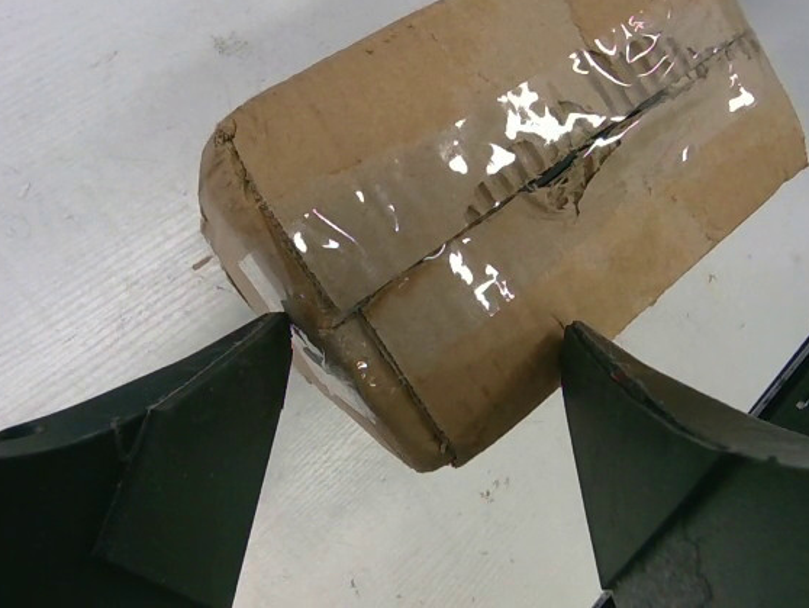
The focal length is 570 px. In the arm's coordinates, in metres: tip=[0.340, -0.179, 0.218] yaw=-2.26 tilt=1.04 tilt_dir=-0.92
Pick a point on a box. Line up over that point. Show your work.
Box: at (500, 171)
Where the gripper would land: (423, 331)
Error right in the image ≈ 0.014 m
Error up in the image ≈ 0.040 m
Image right, in the arm's axes = (cos(yaw), sin(yaw)) = (cos(-2.26), sin(-2.26)) = (-0.636, -0.772)
Image up, in the arm's axes = (-sin(yaw), cos(yaw)) = (0.772, -0.636)
Move = error right × image right + error up × image up = 0.014 × (-0.636, -0.772) + 0.040 × (0.772, -0.636) = (0.022, -0.036) m
New position = tip + move = (0.340, -0.179) + (0.022, -0.036) = (0.362, -0.215) m
Distance to move = √(0.022² + (-0.036)²) = 0.042 m
Lined up already (within 0.02 m)? 0.042 ≥ 0.02, so no
